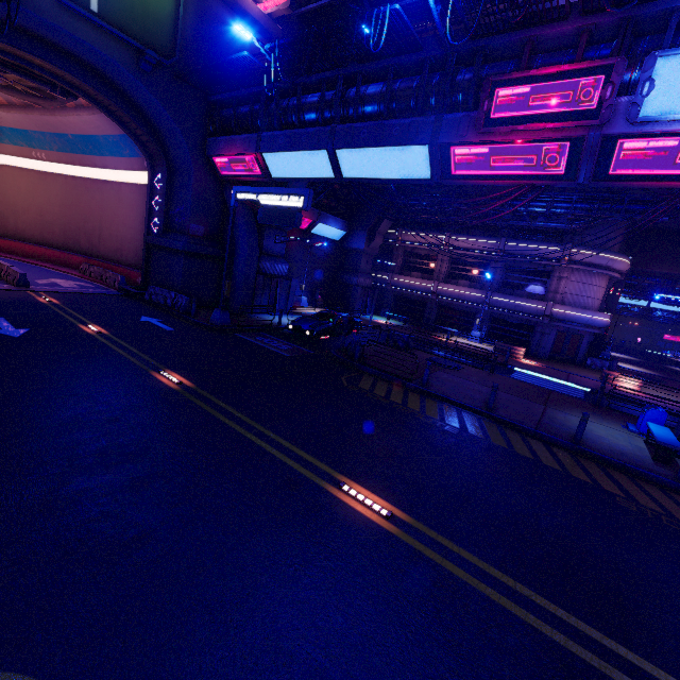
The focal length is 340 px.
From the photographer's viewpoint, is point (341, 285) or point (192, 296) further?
point (341, 285)

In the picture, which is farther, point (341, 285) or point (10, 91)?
point (341, 285)

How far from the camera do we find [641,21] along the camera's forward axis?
941 cm

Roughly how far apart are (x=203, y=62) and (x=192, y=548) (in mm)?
24580

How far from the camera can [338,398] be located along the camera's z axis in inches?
468

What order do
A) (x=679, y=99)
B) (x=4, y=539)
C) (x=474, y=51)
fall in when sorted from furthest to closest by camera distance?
1. (x=474, y=51)
2. (x=679, y=99)
3. (x=4, y=539)

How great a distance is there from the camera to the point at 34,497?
17.7 feet

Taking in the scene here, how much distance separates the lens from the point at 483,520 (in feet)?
22.8

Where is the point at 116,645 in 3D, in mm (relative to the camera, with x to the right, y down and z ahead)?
(-2435, 3325, 3701)

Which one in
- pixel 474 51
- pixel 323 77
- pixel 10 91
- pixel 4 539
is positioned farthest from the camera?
pixel 10 91

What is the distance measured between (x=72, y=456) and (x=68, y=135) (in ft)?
100

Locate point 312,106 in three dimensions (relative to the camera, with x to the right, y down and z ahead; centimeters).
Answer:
(-128, -1102, 1606)

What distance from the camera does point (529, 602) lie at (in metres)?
5.21

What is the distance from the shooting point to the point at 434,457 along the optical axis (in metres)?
9.09

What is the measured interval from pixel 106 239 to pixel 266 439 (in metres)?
28.3

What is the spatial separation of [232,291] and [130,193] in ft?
40.8

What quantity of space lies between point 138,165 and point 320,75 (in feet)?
53.6

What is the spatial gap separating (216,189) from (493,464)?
2214cm

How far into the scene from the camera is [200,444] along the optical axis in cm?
766

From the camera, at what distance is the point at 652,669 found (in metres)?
4.55

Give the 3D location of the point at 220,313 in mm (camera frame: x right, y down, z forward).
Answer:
(-6487, -1413, 18453)

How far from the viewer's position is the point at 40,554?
4.53 m
